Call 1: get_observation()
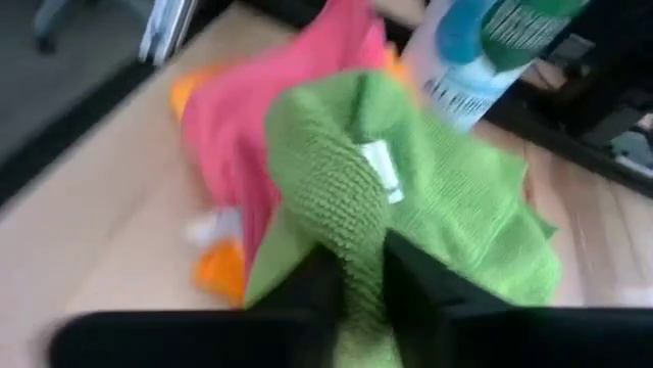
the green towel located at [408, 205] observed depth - 142 mm
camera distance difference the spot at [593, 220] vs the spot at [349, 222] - 212 mm
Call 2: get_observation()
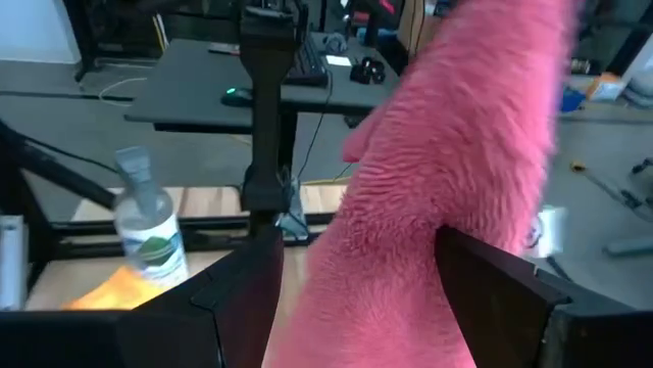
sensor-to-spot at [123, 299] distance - 482 mm
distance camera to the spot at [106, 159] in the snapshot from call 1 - 193 mm
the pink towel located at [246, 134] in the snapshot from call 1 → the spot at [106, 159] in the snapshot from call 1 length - 89 mm
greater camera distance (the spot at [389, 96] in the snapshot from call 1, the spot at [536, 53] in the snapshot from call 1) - the spot at [536, 53] in the snapshot from call 1
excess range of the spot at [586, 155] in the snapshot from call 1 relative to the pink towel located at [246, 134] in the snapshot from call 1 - 147 mm
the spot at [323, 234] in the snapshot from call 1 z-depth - 88 mm
